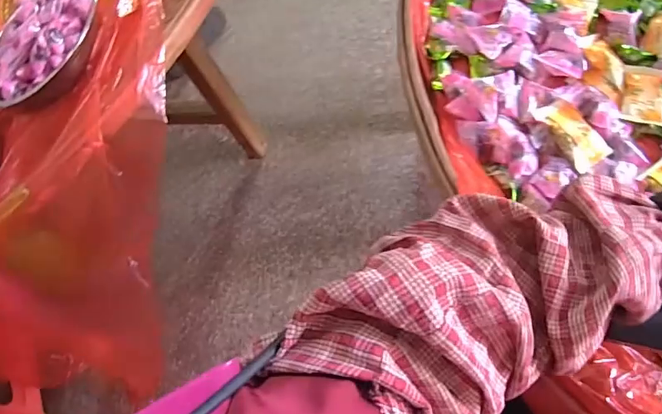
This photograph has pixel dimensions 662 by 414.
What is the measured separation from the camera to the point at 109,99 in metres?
0.515

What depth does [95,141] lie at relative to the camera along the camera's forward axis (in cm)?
51.2

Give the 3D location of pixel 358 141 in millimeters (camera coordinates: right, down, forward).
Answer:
(62, -150, 1163)

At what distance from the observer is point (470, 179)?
388mm

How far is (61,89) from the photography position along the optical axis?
599 millimetres

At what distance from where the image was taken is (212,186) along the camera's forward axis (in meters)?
1.207

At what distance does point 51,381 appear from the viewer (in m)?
0.997

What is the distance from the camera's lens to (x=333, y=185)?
1.135 meters

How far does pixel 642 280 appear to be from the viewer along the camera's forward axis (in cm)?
20.6

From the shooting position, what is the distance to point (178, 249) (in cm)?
115.5
